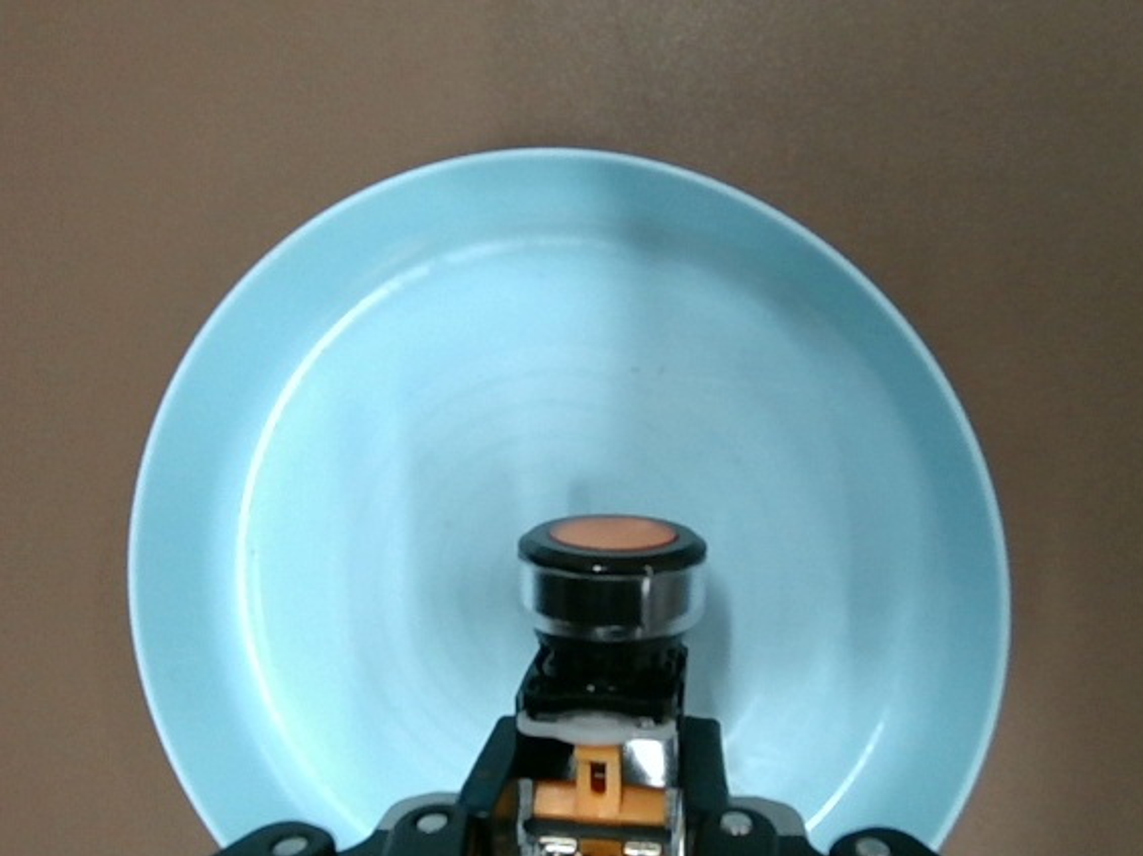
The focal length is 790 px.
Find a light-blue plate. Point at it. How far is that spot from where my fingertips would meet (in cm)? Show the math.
Where the fingertips would meet: pixel (604, 790), depth ≈ 16.4 cm
Light-blue plate: pixel (506, 343), depth ≈ 17.2 cm
Forward = object depth - fingertip depth = 17.2 - 16.4 = 0.8 cm
Right of the fingertips ≈ -2.2 cm
Down from the fingertips ≈ -9.5 cm
Total distance = √(forward² + right² + down²) = √(0.8² + (-2.2)² + (-9.5)²) = 9.8 cm
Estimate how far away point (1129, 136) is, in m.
0.157
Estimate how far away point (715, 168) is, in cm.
16.7
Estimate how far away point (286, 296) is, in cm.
16.4
